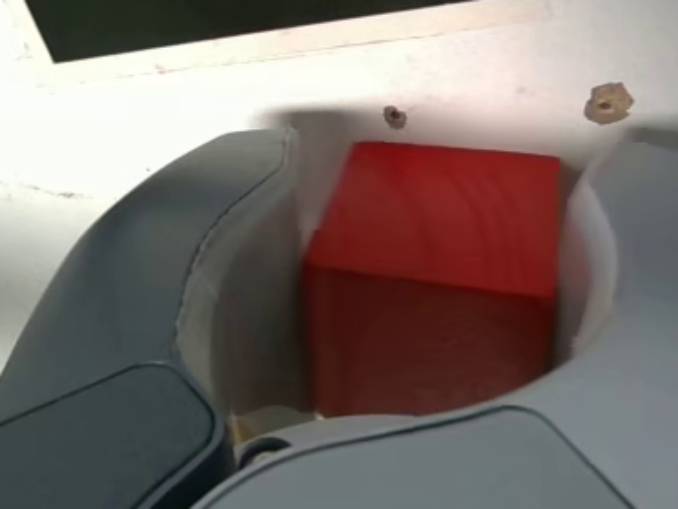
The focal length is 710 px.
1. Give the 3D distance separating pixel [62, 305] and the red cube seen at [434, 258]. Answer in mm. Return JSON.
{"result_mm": 58}
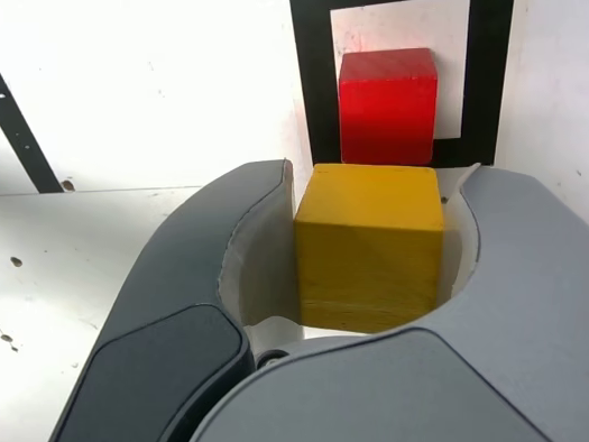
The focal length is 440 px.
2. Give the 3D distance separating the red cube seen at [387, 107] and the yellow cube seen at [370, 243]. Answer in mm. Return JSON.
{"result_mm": 90}
